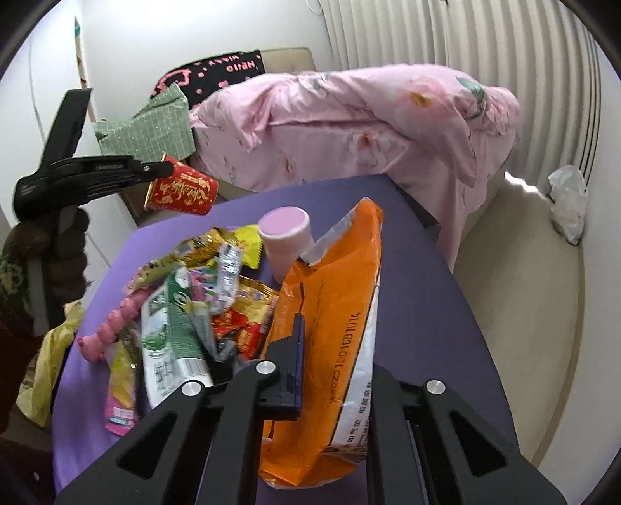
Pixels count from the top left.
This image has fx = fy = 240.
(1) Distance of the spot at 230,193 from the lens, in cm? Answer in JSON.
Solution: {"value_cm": 132.6}
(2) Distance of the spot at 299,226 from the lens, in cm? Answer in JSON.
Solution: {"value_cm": 21.3}
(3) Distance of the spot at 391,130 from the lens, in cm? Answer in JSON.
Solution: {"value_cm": 37.9}
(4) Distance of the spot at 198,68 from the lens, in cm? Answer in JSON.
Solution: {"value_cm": 135.3}
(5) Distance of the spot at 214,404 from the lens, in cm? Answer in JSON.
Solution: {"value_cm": 6.4}
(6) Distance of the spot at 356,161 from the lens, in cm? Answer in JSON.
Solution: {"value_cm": 45.3}
